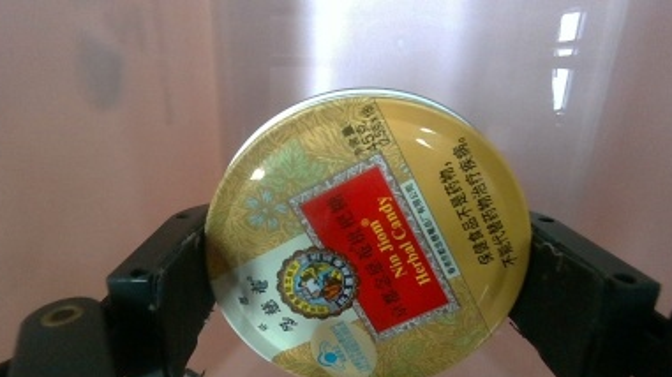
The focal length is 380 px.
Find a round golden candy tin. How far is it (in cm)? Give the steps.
Location: (367, 229)
Edges: (207, 238), (530, 238)
Size in the image = 530 - 207 = 323 px
Real size ≈ 6.8 cm
Distance = focal length * real size / size in the image = 380 * 6.8 / 323 = 8.0 cm
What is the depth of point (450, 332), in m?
0.084
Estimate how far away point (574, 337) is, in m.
0.071
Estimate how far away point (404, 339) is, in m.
0.085
